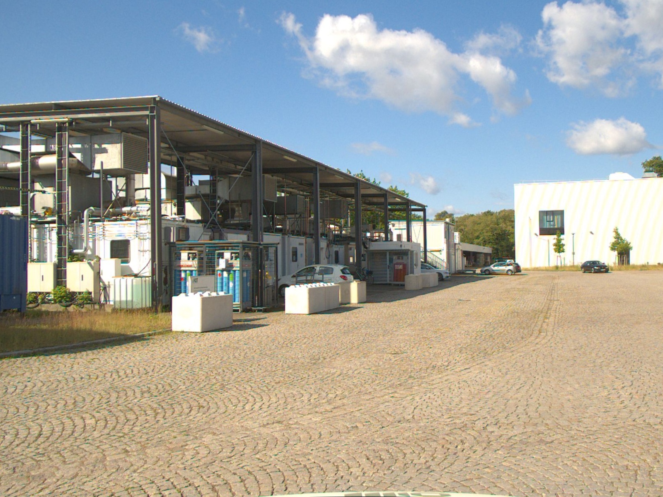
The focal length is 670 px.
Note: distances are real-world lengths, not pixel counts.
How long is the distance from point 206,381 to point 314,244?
33.0 metres

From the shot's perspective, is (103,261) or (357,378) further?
(103,261)

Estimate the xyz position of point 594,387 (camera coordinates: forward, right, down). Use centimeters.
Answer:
(801, 320, 161)

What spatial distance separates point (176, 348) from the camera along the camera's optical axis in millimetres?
13157

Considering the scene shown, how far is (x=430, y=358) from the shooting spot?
457 inches

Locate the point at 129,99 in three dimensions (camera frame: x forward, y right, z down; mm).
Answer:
(22950, -6839, -4813)

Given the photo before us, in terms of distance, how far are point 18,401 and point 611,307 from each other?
62.4 feet

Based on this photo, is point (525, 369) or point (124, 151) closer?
point (525, 369)

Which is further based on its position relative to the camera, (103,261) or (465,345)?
(103,261)

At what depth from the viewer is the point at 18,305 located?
776 inches

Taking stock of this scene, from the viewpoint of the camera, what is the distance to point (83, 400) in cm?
848

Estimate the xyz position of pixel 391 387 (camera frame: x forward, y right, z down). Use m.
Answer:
(8.86, 0.80, 1.76)

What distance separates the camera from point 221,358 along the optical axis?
38.4 feet

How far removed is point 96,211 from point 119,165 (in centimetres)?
177

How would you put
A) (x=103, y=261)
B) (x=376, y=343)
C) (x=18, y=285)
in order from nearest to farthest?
(x=376, y=343)
(x=18, y=285)
(x=103, y=261)

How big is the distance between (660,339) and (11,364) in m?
11.6

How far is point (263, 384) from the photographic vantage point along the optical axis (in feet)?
30.7

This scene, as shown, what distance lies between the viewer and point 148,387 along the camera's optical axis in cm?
924

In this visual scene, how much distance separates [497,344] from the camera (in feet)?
43.1

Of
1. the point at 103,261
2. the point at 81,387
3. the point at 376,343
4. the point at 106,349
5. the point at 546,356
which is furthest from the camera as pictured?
the point at 103,261

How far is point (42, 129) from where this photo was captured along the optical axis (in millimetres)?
24497

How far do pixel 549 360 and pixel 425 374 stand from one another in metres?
2.16

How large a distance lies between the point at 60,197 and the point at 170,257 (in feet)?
17.1
